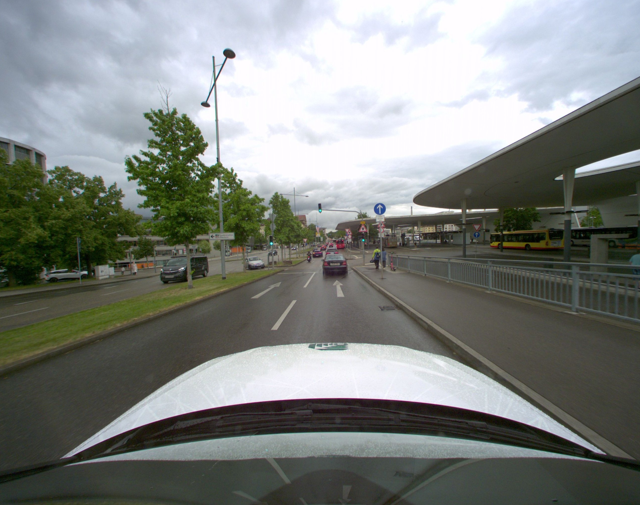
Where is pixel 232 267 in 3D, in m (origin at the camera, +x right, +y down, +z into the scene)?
(-12.47, 2.05, 34.86)

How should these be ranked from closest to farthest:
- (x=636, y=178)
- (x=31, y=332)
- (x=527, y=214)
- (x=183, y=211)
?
(x=31, y=332)
(x=183, y=211)
(x=636, y=178)
(x=527, y=214)

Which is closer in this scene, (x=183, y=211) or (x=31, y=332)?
(x=31, y=332)

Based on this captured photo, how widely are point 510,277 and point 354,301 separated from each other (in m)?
4.30

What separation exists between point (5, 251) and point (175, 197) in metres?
18.7

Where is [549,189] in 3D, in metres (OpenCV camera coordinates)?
(22.07, -6.03, 22.74)

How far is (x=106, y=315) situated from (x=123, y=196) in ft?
96.9

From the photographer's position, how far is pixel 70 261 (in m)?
28.2

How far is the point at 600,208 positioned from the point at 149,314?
62147 millimetres

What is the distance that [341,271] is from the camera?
15262 mm

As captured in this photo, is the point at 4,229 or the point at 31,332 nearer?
the point at 31,332

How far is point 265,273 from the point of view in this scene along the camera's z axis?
1722cm

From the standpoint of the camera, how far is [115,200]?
91.6ft

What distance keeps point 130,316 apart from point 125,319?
0.30 meters

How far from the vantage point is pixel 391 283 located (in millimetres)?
9942

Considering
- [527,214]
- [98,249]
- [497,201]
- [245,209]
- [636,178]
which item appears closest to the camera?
[245,209]

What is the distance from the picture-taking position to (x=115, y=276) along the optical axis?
27670 mm

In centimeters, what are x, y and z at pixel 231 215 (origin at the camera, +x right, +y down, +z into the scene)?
(-641, -267, 1766)

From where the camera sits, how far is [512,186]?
66.1 feet

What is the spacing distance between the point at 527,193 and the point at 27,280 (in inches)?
2028

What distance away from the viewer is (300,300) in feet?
25.2

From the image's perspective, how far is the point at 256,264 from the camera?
26889mm

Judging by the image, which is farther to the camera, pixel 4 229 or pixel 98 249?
pixel 98 249
